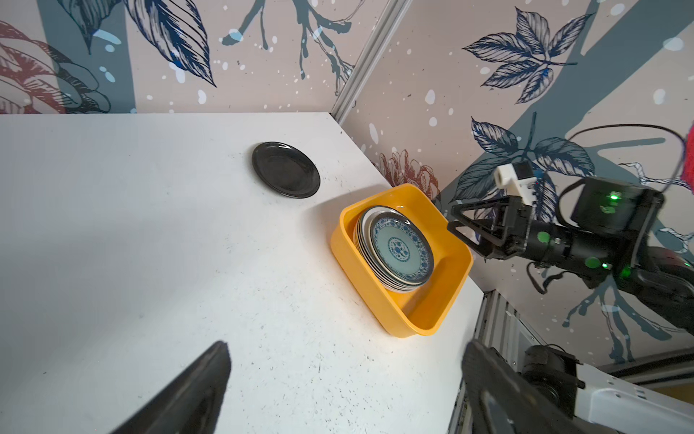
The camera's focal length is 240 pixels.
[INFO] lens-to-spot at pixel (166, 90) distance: 44.7 centimeters
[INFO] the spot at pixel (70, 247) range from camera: 27.5 centimeters
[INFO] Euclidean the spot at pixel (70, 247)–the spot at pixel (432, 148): 74.1 centimeters
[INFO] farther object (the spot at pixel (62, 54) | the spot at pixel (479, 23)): The spot at pixel (479, 23)
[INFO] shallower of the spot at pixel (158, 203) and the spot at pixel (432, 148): The spot at pixel (158, 203)
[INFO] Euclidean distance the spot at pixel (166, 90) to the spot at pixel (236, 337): 42.8 centimeters
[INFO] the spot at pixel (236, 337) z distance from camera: 30.9 centimeters
